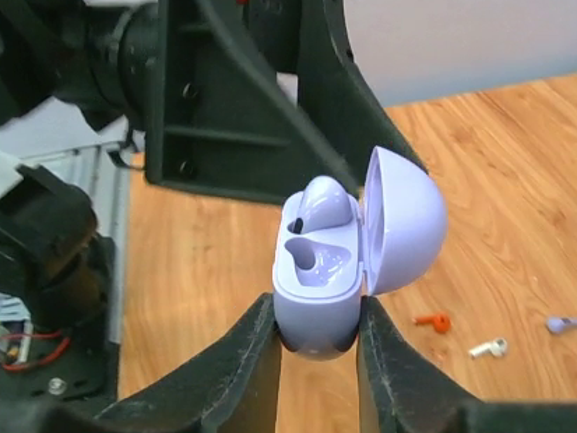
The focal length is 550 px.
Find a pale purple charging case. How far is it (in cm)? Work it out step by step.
Location: (393, 240)
Edge pixels: (276, 316), (421, 171)
Span in the image = sqrt((421 - 276)^2 + (316 - 171)^2) = 205 px
Actual span: about 4.7 cm
Distance from the camera = focal length * actual span / span in the image = 550 * 4.7 / 205 = 12.6 cm
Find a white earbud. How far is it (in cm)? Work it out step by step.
Location: (324, 207)
Edge pixels: (299, 207), (350, 197)
Span in the image = sqrt((350 - 299)^2 + (207 - 197)^2) = 52 px
Actual span: about 1.3 cm
Distance from the camera = focal length * actual span / span in the image = 550 * 1.3 / 52 = 13.8 cm
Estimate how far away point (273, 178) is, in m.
0.212
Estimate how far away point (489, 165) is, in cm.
66.8
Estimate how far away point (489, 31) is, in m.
0.779
